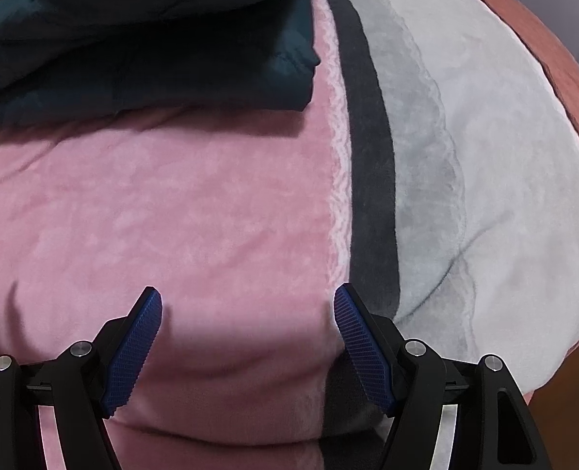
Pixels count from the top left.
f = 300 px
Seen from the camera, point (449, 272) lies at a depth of 15.7 centimeters.
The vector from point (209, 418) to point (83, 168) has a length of 16.9 centimeters.
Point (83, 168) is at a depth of 15.4 centimeters.
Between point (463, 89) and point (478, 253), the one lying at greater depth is point (463, 89).
